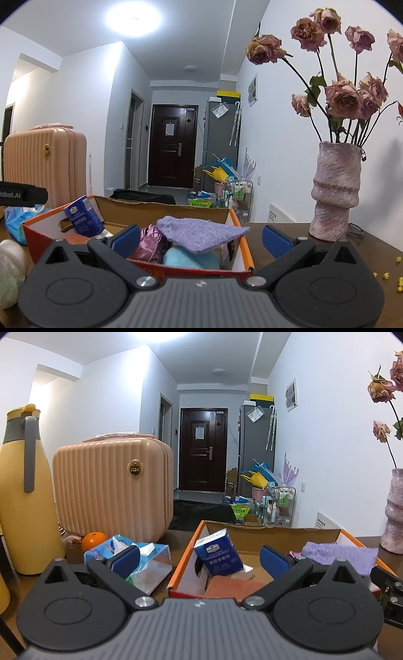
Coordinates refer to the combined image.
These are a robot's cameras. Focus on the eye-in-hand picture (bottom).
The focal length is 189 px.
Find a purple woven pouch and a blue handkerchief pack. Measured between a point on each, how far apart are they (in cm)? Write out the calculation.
Purple woven pouch: pixel (354, 555), depth ≈ 21.3 cm
Blue handkerchief pack: pixel (218, 555), depth ≈ 27.8 cm
Gap in the image plane ≈ 21.4 cm
Depth gap = 27.8 - 21.3 = 6.5 cm
Total distance = √(gap in the image plane² + depth gap²) = √(21.4² + 6.5²) = 22.4 cm
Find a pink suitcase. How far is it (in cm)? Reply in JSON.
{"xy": [113, 486], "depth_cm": 35.5}
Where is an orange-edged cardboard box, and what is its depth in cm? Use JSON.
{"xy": [272, 534], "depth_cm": 37.2}
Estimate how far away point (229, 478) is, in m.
4.061
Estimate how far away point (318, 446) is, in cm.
128.1
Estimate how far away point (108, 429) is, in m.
2.458
